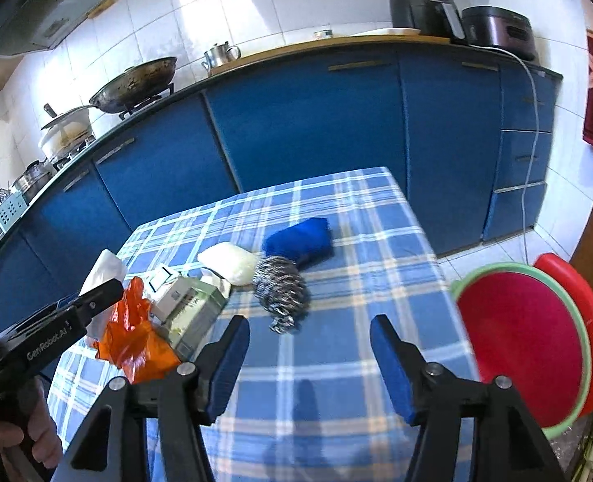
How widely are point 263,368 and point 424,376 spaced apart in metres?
0.157

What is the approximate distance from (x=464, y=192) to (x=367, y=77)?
0.506 m

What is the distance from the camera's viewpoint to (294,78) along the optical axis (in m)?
0.484

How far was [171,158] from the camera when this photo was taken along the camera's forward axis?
0.564 m

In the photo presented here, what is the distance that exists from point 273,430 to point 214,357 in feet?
0.381

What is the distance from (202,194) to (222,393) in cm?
63.1

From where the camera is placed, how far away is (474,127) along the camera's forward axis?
0.564 meters

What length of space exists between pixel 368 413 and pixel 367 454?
3.2 cm

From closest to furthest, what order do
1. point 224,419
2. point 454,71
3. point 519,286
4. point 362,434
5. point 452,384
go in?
point 452,384 → point 362,434 → point 224,419 → point 519,286 → point 454,71

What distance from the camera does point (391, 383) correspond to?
8.0cm

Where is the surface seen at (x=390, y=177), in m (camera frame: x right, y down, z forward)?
(0.150, -0.105, 0.378)

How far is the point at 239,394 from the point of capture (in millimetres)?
177

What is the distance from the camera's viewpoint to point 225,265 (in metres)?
0.275

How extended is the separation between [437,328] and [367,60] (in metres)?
0.575

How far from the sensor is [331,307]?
22.4 centimetres

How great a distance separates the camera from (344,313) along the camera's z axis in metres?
0.215

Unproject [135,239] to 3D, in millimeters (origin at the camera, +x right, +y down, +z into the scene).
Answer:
(-347, -8, 463)

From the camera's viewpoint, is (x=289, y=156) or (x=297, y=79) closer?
(x=297, y=79)

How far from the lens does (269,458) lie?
0.130 metres

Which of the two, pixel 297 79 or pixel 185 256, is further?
pixel 297 79

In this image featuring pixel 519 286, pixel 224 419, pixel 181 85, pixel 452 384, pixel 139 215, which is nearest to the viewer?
pixel 452 384

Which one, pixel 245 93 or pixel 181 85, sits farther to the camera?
pixel 181 85

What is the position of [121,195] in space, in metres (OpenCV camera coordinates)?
(-0.507, -0.139, 0.594)
